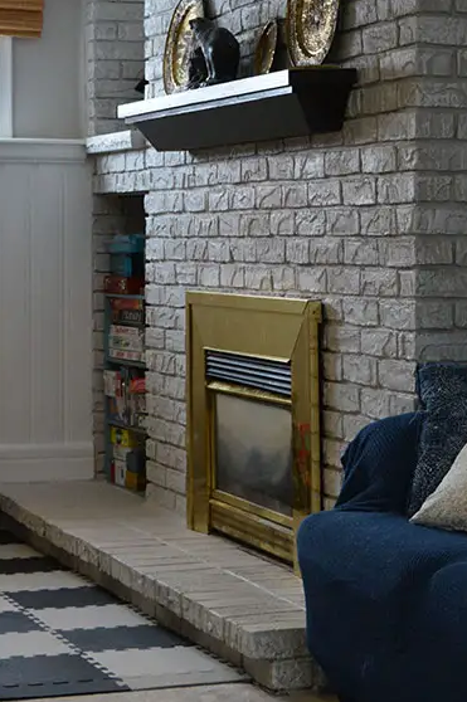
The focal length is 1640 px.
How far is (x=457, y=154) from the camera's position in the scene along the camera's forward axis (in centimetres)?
424

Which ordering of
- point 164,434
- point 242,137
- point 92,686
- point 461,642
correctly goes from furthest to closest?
point 164,434
point 242,137
point 92,686
point 461,642

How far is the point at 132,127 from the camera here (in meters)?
6.28

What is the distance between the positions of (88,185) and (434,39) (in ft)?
9.04

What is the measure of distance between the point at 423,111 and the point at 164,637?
1.64 m

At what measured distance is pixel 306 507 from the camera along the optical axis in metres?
4.77

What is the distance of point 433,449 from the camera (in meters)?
3.96

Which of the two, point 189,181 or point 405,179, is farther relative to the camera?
point 189,181

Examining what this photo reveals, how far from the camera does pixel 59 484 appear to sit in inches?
259

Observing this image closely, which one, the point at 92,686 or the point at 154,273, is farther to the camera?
the point at 154,273

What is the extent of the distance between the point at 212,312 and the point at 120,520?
0.83 m

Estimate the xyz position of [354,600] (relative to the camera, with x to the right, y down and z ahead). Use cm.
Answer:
(27, 56, 374)

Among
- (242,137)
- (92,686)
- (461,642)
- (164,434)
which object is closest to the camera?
(461,642)

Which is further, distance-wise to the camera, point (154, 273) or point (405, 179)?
point (154, 273)

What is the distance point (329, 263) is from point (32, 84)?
2.47 metres

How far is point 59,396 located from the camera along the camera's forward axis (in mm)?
6721

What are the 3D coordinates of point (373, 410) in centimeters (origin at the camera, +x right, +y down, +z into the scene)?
(38, 16, 447)

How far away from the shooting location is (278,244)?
197 inches

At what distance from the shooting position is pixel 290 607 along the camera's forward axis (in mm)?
4352

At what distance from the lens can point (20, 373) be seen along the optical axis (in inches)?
262

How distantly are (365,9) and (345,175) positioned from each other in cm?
46

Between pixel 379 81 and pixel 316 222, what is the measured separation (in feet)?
1.77

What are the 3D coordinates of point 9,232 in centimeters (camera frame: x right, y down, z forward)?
(-90, -48, 659)
